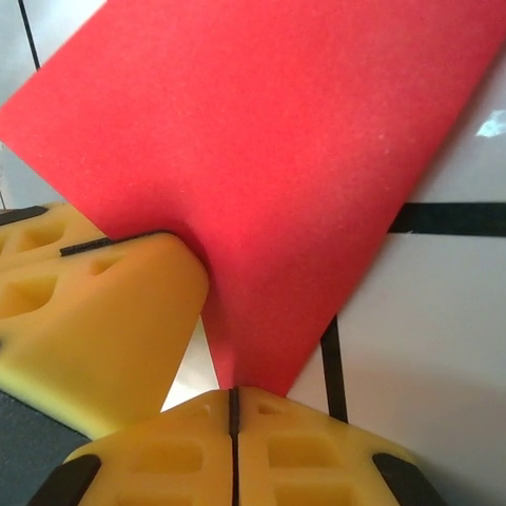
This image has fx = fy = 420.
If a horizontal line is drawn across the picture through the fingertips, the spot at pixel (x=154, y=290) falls above it.
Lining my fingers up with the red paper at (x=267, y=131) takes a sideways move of 4 millimeters right.
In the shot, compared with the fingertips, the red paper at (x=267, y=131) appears higher.
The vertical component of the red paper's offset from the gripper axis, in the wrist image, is 62 millimeters up.
